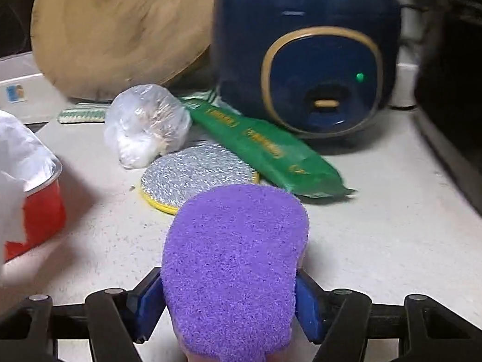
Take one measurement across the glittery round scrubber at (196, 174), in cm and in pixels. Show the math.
Actual size ≈ 9.5 cm
Edge pixels: (143, 194), (239, 158)
Apparent size = √((239 − 143)² + (194 − 158)²) = 103 px
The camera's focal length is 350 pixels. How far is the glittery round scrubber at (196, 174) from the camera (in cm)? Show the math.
Depth = focal length × actual size / apparent size = 350 × 9.5 / 103 = 32.3 cm
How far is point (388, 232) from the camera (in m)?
0.254
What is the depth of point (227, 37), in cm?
32.1
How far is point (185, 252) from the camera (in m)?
0.131
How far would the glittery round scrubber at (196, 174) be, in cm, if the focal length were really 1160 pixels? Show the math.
Depth = focal length × actual size / apparent size = 1160 × 9.5 / 103 = 107.0 cm
